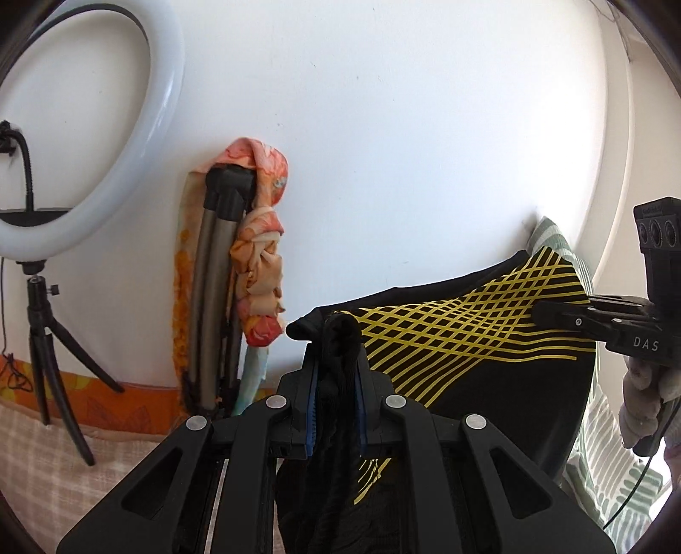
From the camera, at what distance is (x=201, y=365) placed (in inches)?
8.51

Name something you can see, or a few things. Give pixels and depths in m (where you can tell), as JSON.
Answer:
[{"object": "white wall", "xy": [426, 128], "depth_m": 0.263}, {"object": "orange scarf", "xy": [260, 239], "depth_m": 0.188}, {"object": "checked bedding", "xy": [43, 448]}]

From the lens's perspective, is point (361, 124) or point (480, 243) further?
point (480, 243)

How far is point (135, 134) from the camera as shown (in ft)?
0.428

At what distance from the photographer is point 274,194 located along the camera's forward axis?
19.6 centimetres

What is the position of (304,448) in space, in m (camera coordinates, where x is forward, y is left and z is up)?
(0.064, 0.009, -0.048)

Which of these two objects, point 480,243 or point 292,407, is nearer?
point 292,407

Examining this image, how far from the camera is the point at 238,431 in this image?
0.208 feet

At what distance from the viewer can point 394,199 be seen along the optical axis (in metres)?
0.297

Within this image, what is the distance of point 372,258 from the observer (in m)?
0.326

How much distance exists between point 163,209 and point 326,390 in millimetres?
222

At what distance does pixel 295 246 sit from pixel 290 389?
0.681ft

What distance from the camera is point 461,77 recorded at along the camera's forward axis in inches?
9.36

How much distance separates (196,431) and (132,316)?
0.846ft

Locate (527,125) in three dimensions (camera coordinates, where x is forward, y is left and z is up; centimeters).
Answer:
(31.7, -35.5, 29.0)

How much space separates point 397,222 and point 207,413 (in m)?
0.313

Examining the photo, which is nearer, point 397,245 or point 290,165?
point 290,165

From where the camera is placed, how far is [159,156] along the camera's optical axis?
17.6 centimetres
